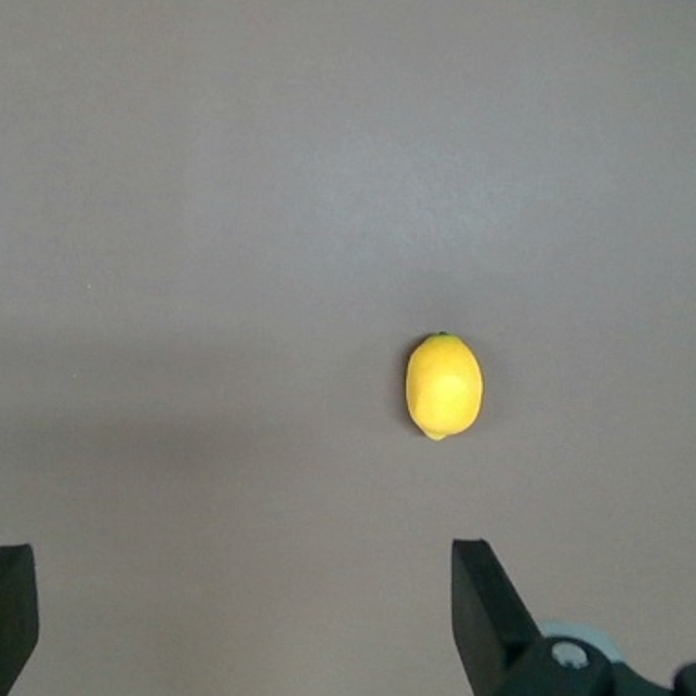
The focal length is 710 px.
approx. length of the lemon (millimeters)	89
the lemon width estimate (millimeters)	63
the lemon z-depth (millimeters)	592
